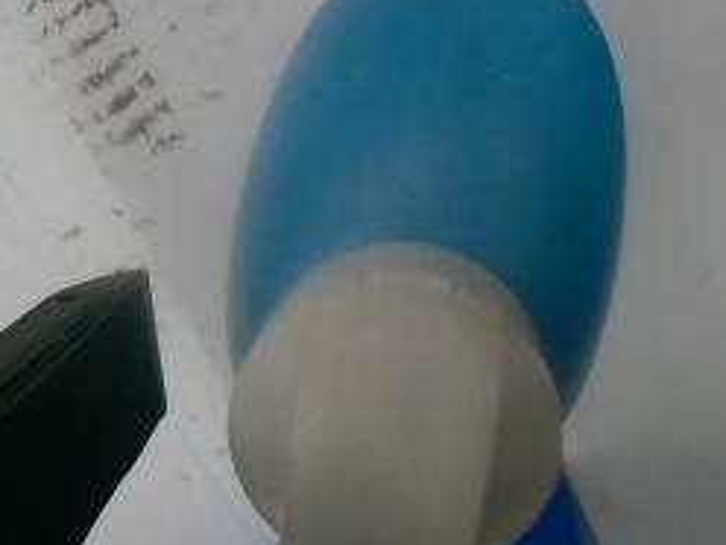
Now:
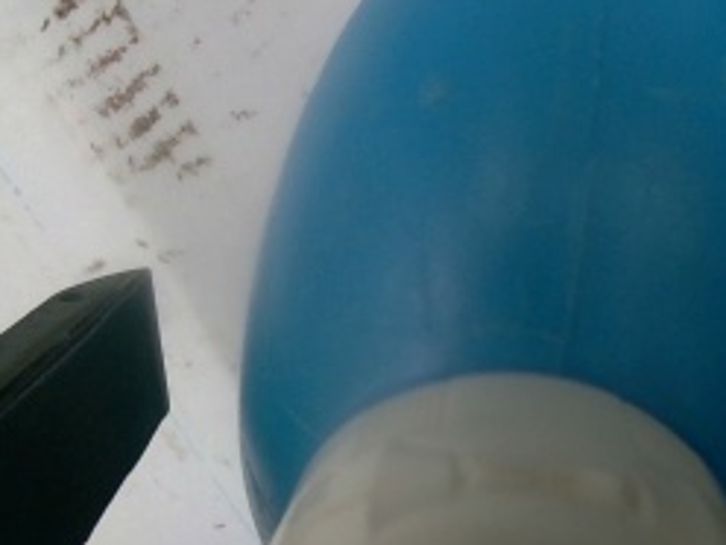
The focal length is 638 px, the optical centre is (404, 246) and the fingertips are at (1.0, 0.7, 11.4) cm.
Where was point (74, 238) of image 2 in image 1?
[53, 206]
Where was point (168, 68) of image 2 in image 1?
[145, 51]
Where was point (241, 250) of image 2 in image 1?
[210, 219]
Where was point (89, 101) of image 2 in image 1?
[70, 78]
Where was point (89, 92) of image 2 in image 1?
[70, 70]
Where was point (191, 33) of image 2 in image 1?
[168, 20]
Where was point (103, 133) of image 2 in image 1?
[83, 108]
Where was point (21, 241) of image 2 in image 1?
[2, 209]
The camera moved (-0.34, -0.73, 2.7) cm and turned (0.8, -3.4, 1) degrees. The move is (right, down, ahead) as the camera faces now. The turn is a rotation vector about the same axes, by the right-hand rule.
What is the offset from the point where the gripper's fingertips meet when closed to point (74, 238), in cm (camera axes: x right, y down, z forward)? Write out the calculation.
In image 1: (53, 206)
Lens distortion: small
Without the rotation = (53, 206) rotated by (-0.8, 3.4, -1) degrees = (100, 222)
Parallax in x = 100 - 74 = 26 px
Pixels from centre = 100 - 404 = -304 px
Depth = (focal length × move right - pixels from centre × move ahead) / parallax = (638 × (-0.34) - (-304) × 2.7) / 26 = (-216.92 - (-820.8)) / 26 = 603.88 / 26 = 23.2 cm
Right of the camera = (x - centre x) × depth / focal length = (74 - 404) × 23.2 / 638 = -12.0 cm
Down from the camera = (y - centre y) × depth / focal length = (238 - 246) × 23.2 / 638 = -0.3 cm
Offset = (right, down, depth) - fingertips = (-12.0, -0.3, 23.2) - (1.0, 0.7, 11.4) = (-13.0, -1.0, 11.8) cm
Is that point where the fingertips would close? no
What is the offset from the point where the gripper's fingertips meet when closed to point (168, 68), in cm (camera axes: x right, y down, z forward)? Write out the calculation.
In image 1: (145, 51)
Lens distortion: small
Without the rotation = (145, 51) rotated by (-0.8, 3.4, -1) degrees = (186, 69)
Parallax in x = 186 - 168 = 18 px
Pixels from centre = 186 - 404 = -218 px
Depth = (focal length × move right - pixels from centre × move ahead) / parallax = (638 × (-0.34) - (-218) × 2.7) / 18 = (-216.92 - (-588.6)) / 18 = 371.68 / 18 = 20.6 cm
Right of the camera = (x - centre x) × depth / focal length = (168 - 404) × 20.6 / 638 = -7.6 cm
Down from the camera = (y - centre y) × depth / focal length = (68 - 246) × 20.6 / 638 = -5.7 cm
Offset = (right, down, depth) - fingertips = (-7.6, -5.7, 20.6) - (1.0, 0.7, 11.4) = (-8.6, -6.4, 9.2) cm
Is that point where the fingertips would close? no
